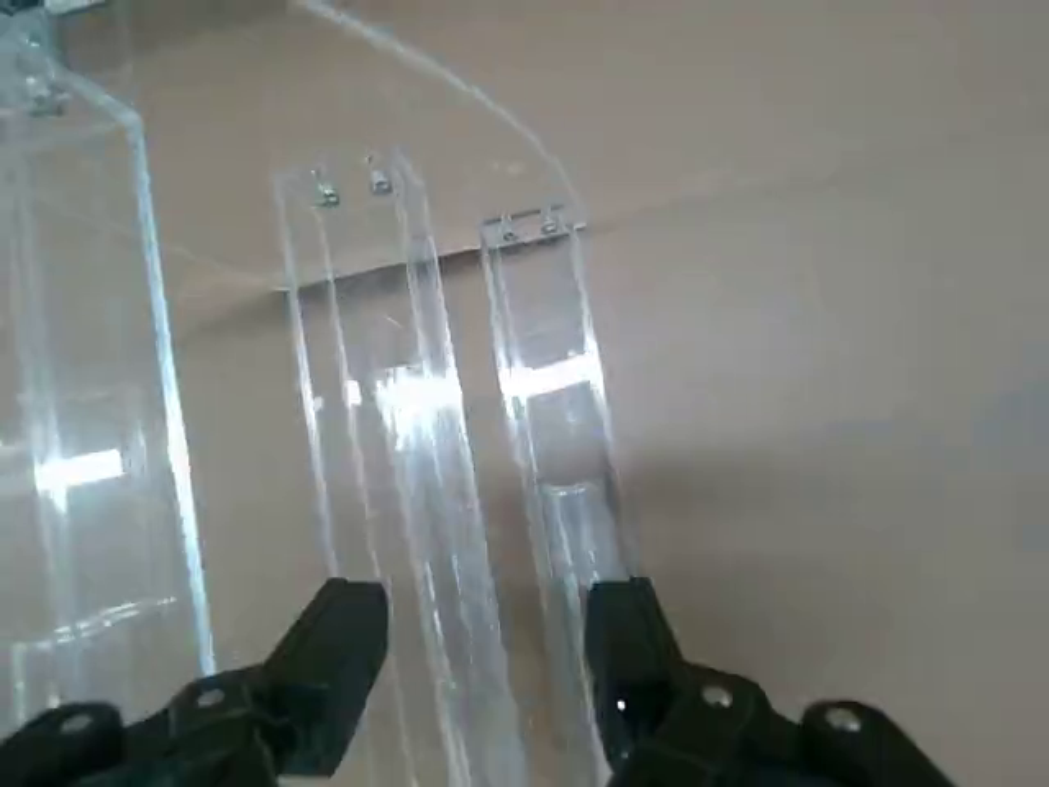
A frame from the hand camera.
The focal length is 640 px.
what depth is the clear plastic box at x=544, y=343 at Looks like 308 millimeters.
